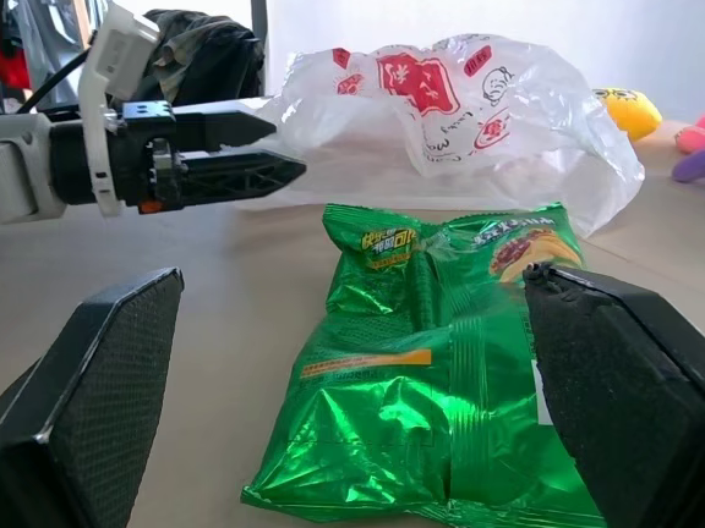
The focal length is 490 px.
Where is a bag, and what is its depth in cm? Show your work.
Location: (477, 121)
Edge pixels: (258, 113), (628, 142)
Size in the image = sqrt((628 - 258)^2 + (142 - 113)^2) = 371 px
Actual size: about 26.1 cm
Depth = focal length * actual size / size in the image = 490 * 26.1 / 371 = 34.5 cm
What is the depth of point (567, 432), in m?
0.083
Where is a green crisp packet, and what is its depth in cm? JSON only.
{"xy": [415, 412], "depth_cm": 14.7}
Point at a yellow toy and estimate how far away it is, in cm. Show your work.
Location: (635, 115)
Edge pixels: (617, 88), (648, 133)
Size in the image = sqrt((648 - 617)^2 + (133 - 88)^2) = 55 px
Actual size: about 5.7 cm
Depth = focal length * actual size / size in the image = 490 * 5.7 / 55 = 50.8 cm
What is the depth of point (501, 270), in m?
0.226
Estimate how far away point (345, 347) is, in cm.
19.0
